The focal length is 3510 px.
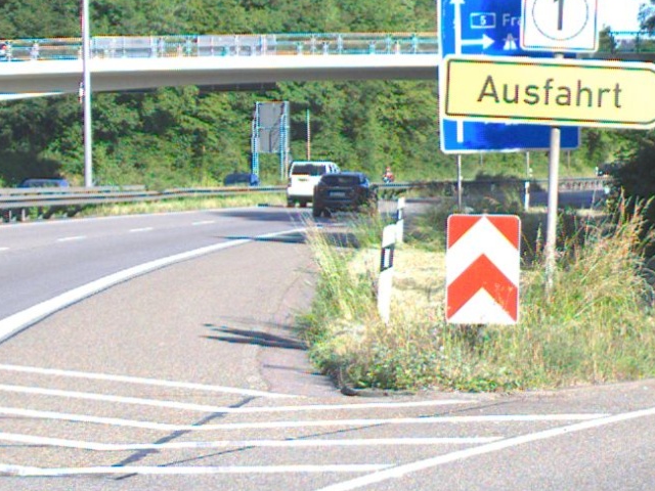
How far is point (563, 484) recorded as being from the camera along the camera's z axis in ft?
58.3

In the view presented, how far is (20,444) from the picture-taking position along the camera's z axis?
62.8 feet

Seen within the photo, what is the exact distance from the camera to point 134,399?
2320 cm

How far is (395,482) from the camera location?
17533 mm

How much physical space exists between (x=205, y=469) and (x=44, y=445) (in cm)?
159

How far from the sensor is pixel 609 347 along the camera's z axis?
24.6 m

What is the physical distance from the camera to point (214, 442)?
19.4m

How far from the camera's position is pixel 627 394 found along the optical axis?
24.0 meters

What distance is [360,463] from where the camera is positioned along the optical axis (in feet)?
60.3

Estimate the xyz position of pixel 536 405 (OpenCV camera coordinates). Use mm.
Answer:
(1363, 1035, 22796)

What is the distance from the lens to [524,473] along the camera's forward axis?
714 inches

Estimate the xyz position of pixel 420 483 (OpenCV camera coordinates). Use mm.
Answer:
(467, 1189, 17665)

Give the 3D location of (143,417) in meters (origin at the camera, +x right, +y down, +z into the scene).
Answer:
(-1.11, 1.03, 21.19)
